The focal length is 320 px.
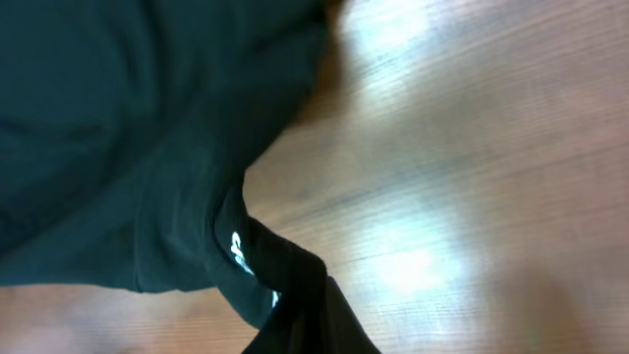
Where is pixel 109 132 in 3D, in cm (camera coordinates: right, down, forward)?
(-18.6, -4.0, 29.0)

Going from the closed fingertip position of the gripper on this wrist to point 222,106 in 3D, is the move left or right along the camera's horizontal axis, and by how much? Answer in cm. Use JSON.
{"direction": "left", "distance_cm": 7.1}

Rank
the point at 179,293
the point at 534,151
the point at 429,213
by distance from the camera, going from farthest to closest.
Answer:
1. the point at 179,293
2. the point at 429,213
3. the point at 534,151

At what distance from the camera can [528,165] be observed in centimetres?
21.9

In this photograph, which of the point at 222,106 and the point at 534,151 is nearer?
the point at 534,151

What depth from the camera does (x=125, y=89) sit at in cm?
27.0

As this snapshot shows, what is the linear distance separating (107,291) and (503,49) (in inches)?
18.91

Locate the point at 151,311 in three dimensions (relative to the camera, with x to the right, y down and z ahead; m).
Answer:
(-0.193, 0.163, 0.381)

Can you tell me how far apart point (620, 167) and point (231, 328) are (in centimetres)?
36.7

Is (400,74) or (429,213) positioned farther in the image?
(429,213)

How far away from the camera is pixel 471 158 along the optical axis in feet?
0.75

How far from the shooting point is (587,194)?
21.3 cm

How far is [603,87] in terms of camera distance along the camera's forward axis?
0.19 meters

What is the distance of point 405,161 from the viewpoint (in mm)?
242

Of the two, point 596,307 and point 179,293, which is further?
point 179,293

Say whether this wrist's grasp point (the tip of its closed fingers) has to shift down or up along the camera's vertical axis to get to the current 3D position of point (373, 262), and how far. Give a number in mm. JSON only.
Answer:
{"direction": "down", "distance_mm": 40}

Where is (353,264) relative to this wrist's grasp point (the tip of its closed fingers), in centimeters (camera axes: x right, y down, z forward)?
(3.7, 4.3, 18.7)

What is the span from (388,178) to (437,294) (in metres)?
0.11

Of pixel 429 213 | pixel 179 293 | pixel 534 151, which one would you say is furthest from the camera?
pixel 179 293

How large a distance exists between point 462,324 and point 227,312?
0.23 m

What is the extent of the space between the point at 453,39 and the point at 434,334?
24.1 centimetres

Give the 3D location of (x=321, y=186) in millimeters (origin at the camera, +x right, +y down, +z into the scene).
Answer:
(8, 9, 268)

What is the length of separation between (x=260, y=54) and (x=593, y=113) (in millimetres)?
224

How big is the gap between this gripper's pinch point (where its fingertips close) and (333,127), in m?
0.17

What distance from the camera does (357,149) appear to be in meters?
0.25

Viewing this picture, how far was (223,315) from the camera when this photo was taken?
13.69 inches

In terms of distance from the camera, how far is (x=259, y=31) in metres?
0.23
